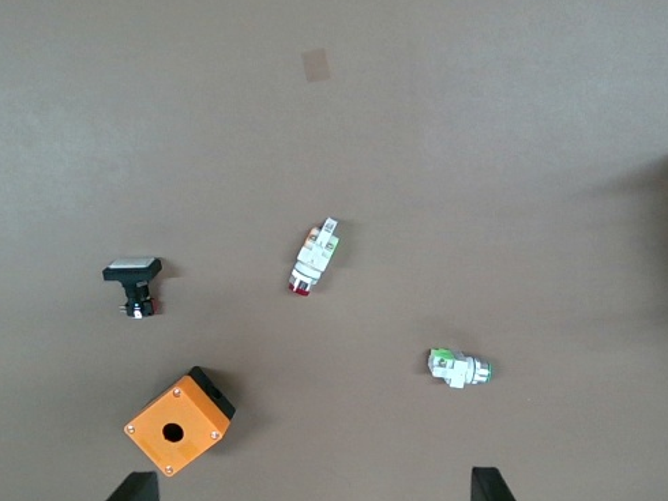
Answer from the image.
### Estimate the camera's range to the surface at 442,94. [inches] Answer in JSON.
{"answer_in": 21.1}

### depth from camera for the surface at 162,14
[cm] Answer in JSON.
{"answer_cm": 53.8}

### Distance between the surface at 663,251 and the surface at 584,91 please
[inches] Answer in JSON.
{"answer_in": 7.4}

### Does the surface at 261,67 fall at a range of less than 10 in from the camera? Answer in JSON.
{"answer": false}

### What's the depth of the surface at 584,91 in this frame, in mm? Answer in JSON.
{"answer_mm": 531}

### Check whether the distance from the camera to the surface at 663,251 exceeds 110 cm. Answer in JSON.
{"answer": false}

